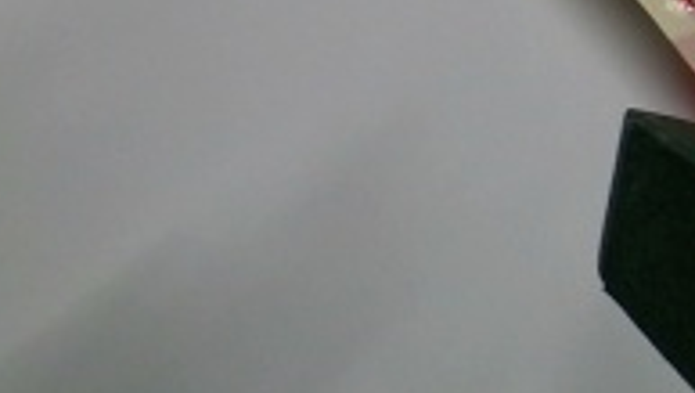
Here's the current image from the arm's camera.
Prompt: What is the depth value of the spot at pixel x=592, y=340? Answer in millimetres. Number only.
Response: 146

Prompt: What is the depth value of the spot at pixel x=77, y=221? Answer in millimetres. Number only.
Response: 140

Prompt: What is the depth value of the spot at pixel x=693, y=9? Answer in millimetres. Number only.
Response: 171

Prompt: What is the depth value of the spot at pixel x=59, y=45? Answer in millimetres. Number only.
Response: 157

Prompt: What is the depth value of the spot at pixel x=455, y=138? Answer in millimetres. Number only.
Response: 161

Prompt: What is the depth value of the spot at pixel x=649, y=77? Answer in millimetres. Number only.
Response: 174

